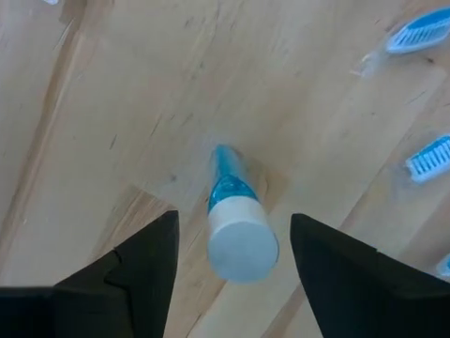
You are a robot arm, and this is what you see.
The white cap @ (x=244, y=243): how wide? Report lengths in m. About 0.018 metres.
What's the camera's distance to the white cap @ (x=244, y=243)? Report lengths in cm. 8.1 centimetres or so.
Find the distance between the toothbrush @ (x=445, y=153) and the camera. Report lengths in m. About 0.160 metres.
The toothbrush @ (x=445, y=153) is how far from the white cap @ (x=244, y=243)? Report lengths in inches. I'd say 5.7 inches.
